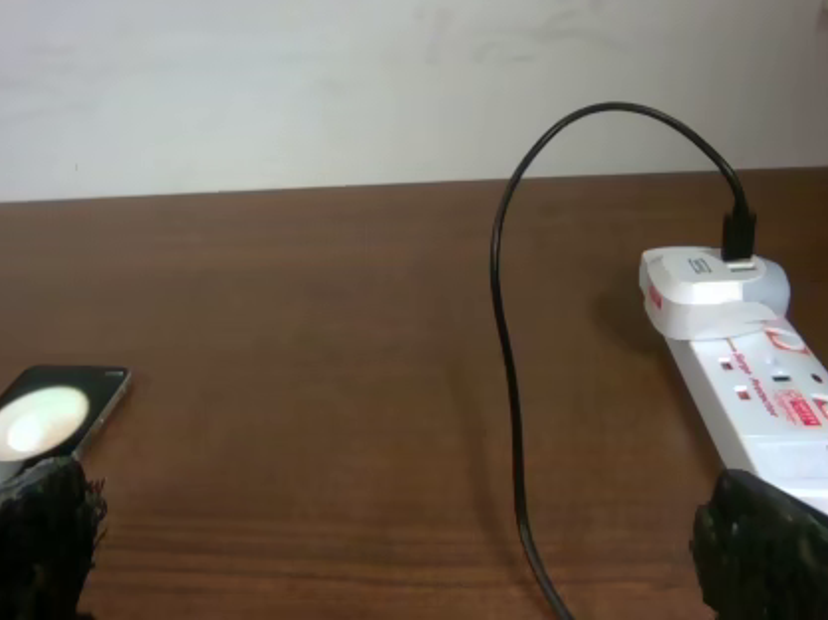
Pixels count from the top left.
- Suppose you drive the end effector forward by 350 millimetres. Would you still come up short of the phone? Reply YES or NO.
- NO.
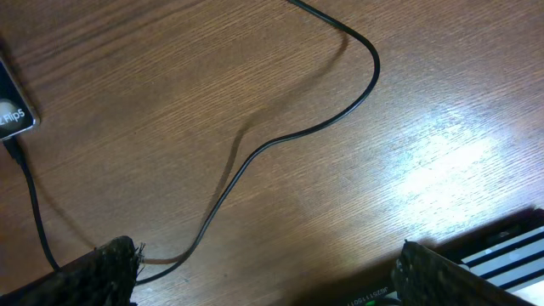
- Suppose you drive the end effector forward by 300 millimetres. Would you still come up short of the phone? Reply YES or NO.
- NO.
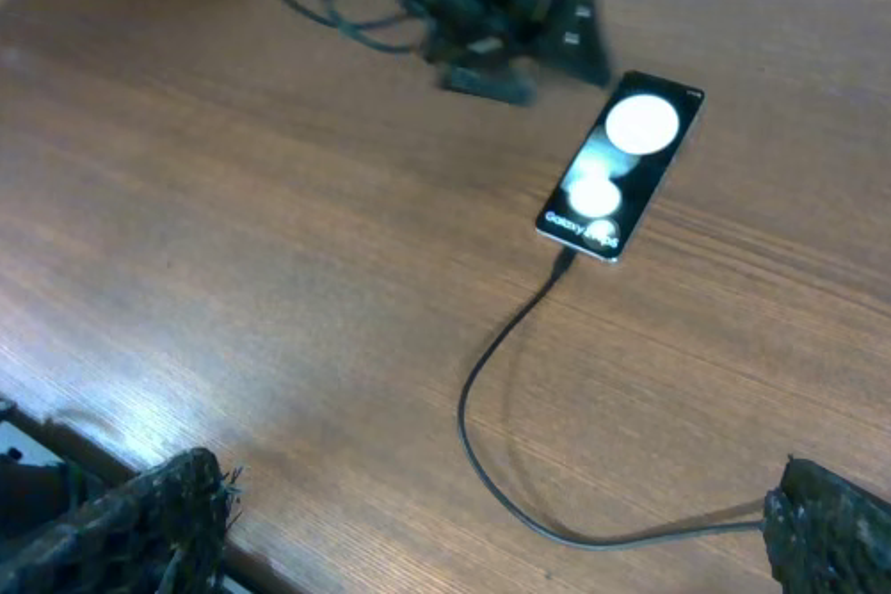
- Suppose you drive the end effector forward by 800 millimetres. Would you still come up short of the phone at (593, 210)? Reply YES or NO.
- NO.
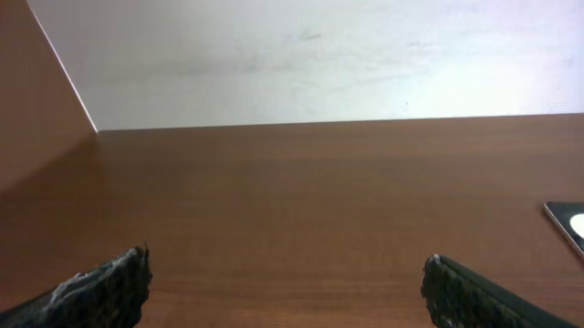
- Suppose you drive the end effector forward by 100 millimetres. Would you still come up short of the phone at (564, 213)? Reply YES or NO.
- YES.
